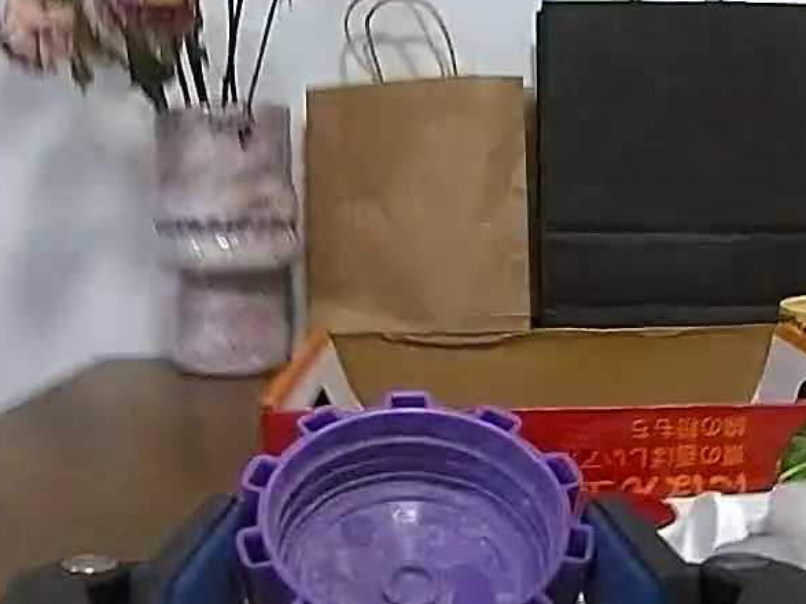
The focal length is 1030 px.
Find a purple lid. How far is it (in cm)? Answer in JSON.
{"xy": [412, 537], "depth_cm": 15.0}
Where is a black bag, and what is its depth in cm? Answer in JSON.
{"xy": [680, 115], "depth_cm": 84.4}
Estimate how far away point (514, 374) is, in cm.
72.4
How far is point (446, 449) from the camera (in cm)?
15.5
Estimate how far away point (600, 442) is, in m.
0.493
